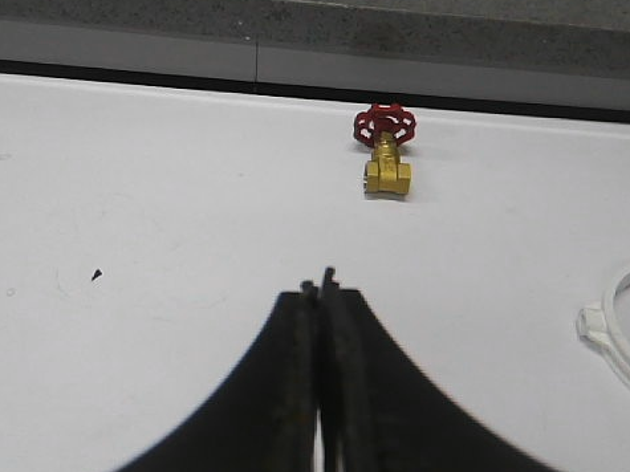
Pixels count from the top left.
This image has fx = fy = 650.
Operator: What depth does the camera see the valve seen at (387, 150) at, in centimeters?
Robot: approx. 51.4 cm
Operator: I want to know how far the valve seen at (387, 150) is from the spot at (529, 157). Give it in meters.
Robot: approx. 0.135 m
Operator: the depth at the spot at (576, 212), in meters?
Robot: approx. 0.512 m
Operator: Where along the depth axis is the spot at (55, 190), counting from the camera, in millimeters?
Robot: approx. 485 mm
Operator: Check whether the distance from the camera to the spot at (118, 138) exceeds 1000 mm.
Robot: no
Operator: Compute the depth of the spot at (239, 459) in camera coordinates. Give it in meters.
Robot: approx. 0.069 m
